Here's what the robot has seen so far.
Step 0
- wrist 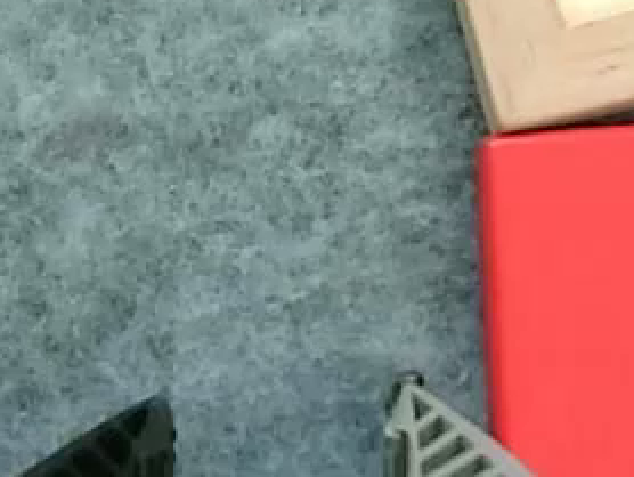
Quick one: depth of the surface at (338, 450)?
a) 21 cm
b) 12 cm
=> b
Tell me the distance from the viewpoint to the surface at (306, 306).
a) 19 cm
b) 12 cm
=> b
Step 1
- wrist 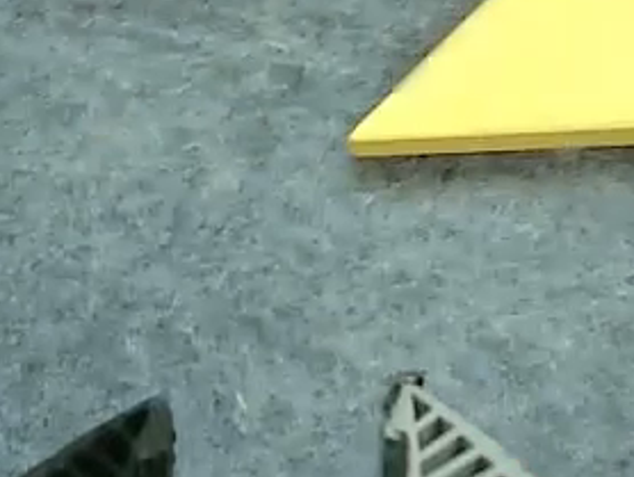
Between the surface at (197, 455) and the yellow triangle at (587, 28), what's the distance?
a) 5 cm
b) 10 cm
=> b
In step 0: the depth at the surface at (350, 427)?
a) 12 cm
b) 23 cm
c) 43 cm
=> a
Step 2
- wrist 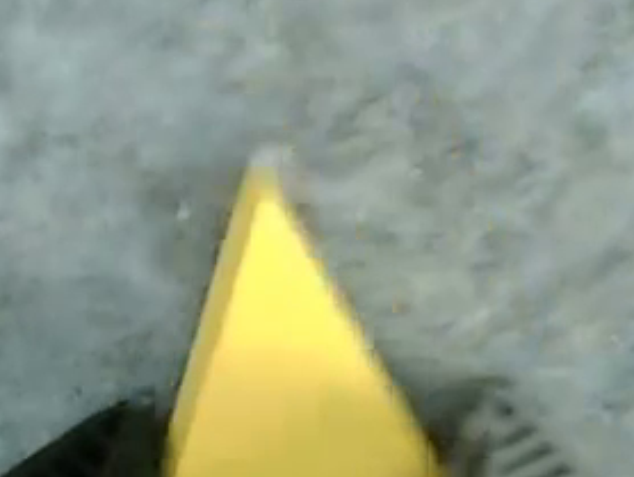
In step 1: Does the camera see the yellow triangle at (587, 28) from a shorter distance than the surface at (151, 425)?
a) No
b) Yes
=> a
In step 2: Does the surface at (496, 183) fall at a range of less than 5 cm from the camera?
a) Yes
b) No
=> b
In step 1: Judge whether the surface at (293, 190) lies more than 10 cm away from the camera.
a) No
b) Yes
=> b
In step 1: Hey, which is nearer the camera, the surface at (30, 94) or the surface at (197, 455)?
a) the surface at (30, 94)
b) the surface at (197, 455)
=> b
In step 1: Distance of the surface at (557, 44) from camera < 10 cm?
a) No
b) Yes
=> a
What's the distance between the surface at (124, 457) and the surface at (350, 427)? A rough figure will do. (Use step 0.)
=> 3 cm
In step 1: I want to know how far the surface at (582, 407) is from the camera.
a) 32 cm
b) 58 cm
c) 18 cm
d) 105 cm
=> c
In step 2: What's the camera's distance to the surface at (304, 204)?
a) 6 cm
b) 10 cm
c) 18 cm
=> b
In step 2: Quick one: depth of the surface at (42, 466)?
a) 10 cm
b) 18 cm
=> a
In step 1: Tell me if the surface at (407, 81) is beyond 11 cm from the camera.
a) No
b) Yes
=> b
